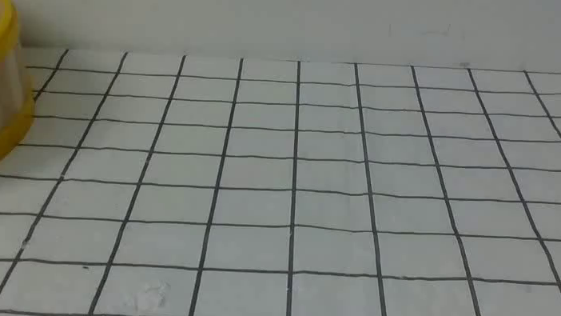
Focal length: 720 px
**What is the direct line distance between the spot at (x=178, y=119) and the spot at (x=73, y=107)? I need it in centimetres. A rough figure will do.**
8 centimetres

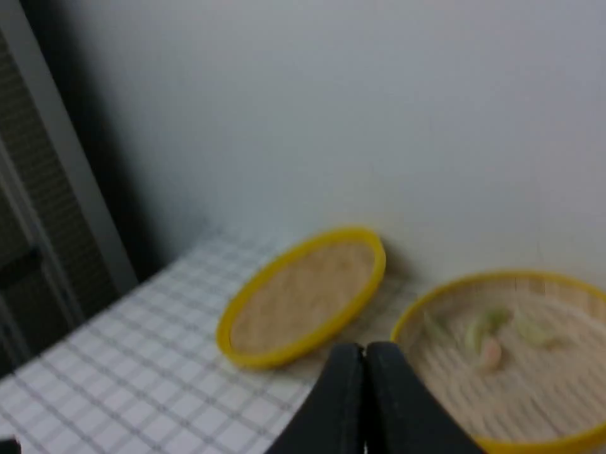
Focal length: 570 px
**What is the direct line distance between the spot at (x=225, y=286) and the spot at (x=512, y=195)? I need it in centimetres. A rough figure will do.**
43 centimetres

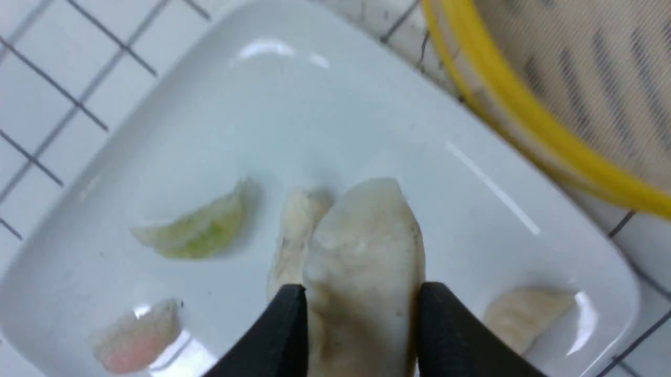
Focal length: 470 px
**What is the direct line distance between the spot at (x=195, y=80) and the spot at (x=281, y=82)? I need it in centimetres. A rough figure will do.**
4 centimetres

